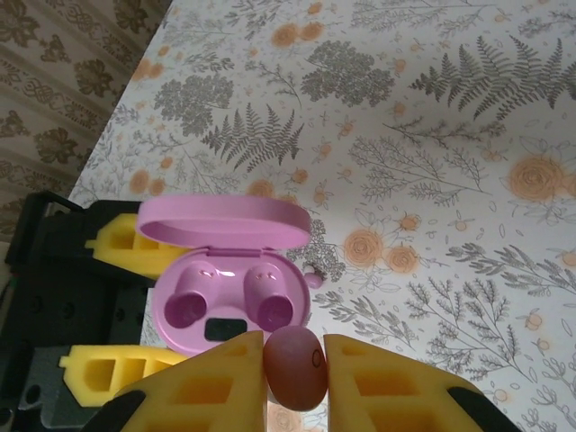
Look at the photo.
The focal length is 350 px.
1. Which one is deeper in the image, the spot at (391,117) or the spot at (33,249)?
spot at (391,117)
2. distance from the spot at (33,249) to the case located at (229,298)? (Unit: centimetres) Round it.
8
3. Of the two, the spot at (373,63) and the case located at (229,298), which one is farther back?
spot at (373,63)
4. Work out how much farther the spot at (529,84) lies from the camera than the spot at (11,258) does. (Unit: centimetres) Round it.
21
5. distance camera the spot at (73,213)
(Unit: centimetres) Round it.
15
